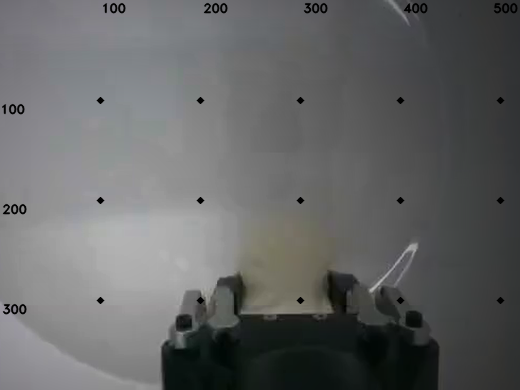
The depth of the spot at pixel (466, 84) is 10.5 in.
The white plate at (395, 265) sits 10.3 in from the camera.
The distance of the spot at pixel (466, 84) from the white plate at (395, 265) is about 6.0 in.
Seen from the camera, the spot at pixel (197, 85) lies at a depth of 8.8 in.
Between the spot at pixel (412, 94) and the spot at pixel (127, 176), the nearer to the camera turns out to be the spot at pixel (127, 176).
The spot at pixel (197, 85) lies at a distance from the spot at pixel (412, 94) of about 6.1 in.
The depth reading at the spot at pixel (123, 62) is 8.4 in.
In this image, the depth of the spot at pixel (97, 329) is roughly 8.6 in.
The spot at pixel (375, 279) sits 10.2 in from the camera.
